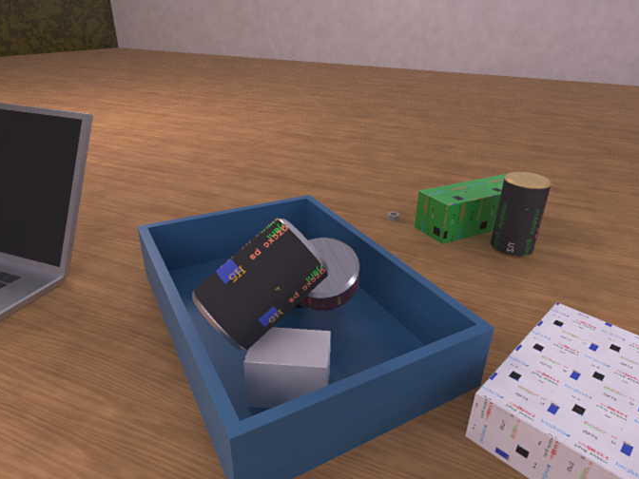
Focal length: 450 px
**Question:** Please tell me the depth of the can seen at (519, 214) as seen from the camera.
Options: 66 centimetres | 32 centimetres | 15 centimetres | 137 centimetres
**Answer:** 66 centimetres

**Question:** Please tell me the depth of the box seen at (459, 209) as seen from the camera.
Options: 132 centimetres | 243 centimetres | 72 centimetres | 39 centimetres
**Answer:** 72 centimetres

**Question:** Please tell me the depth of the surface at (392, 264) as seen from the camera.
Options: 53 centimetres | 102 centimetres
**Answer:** 53 centimetres

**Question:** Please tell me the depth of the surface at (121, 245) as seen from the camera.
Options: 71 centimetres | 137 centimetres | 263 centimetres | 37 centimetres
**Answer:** 71 centimetres

